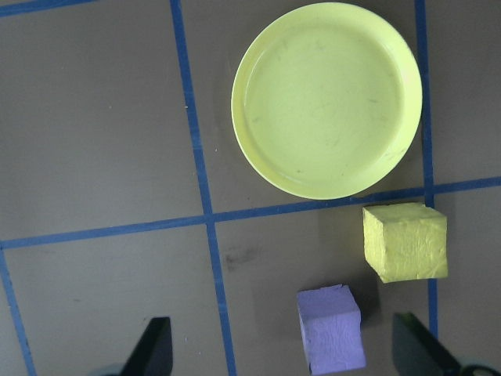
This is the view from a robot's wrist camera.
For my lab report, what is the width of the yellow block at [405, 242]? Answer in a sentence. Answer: That'd be about 0.083 m.
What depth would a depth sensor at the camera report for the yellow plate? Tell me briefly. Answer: Looks like 0.366 m.
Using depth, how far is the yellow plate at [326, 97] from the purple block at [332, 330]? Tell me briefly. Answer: About 0.231 m apart.
